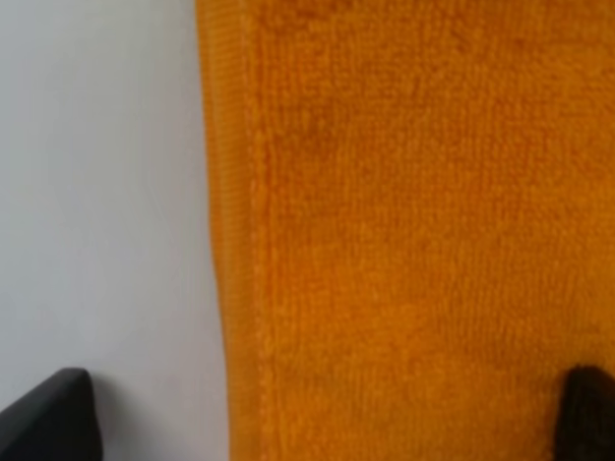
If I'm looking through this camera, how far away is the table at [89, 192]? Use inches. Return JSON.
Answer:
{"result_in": 4.3}
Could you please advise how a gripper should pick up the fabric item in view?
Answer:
Pinch a fold or the edge of the fabric gently between the fingers and lift it slowly.
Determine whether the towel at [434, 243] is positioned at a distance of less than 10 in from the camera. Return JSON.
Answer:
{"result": true}
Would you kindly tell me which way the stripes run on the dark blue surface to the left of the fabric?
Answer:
That surface is plain and pale grey.
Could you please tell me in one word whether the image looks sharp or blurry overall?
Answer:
Blurry
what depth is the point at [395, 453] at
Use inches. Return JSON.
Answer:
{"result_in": 4.6}
